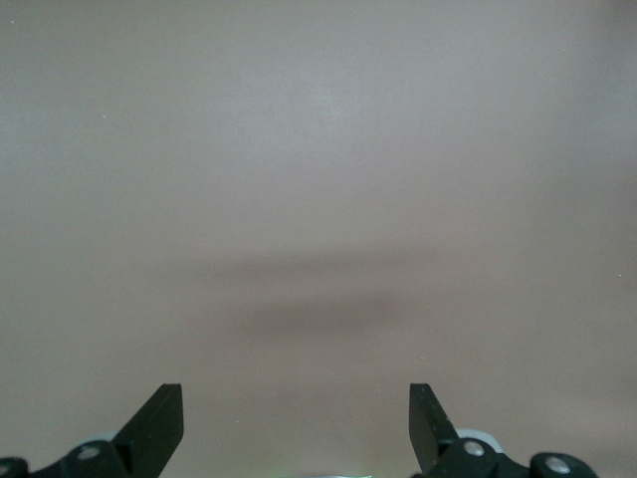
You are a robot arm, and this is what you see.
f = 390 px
what is distance of the surface at (x=157, y=261) to the camera
Answer in centimetres.
Answer:
60.9 cm.
Please tell me the depth of the surface at (x=169, y=268) as seen from the camera. Answer in centimetres.
Answer:
61.2 cm.
From where this photo was taken, how far away is the surface at (x=423, y=244) in centimetres?
Answer:
60.6 cm.
